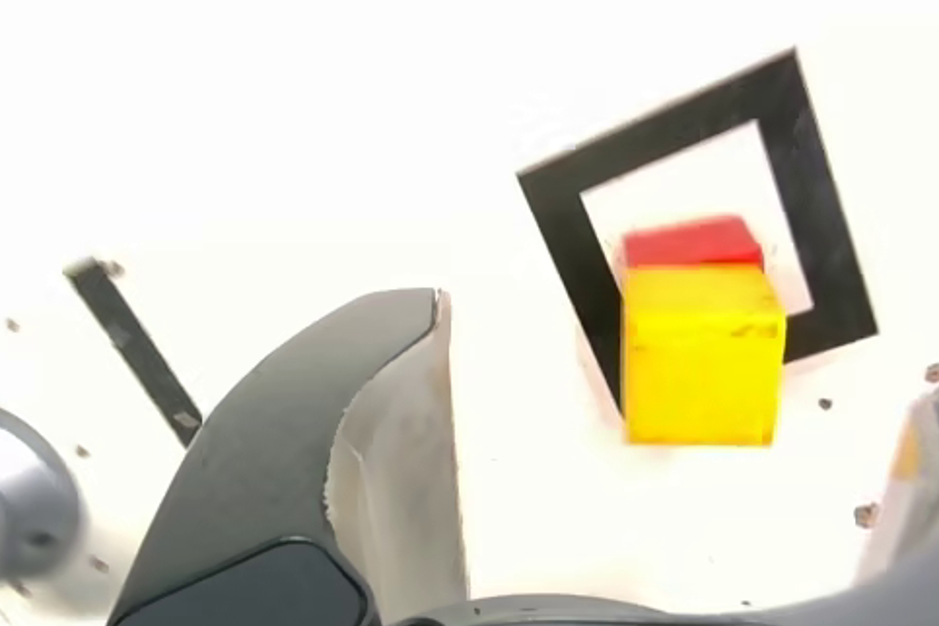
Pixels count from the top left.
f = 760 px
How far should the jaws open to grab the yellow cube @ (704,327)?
The yellow cube @ (704,327): about 4.1 cm.
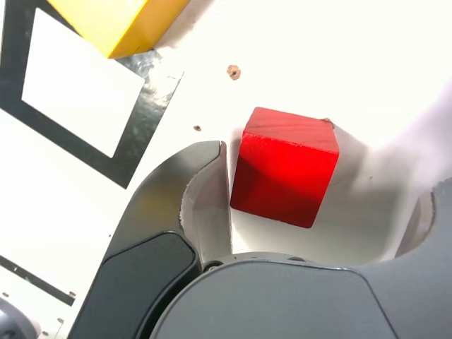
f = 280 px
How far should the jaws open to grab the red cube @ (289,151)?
The red cube @ (289,151): about 3.8 cm.
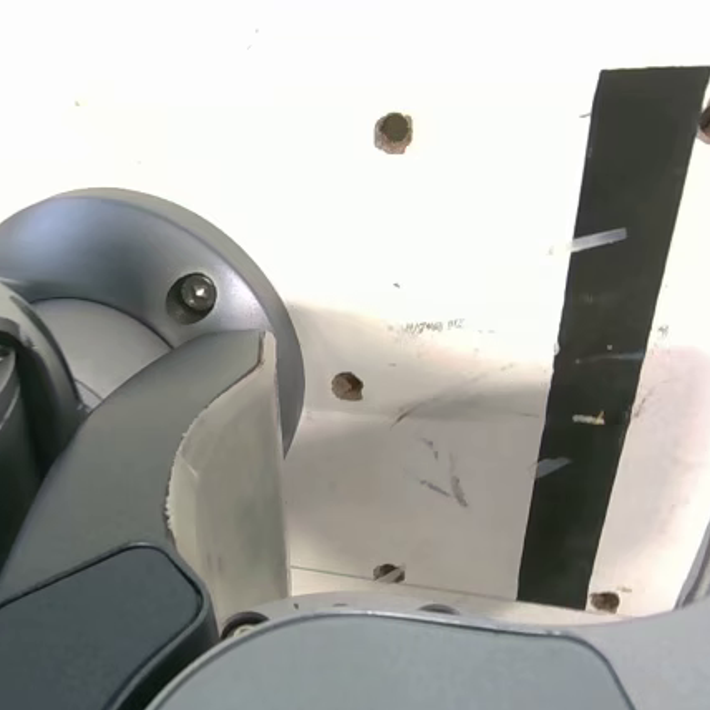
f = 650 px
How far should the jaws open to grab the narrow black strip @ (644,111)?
The narrow black strip @ (644,111): about 2.0 cm.
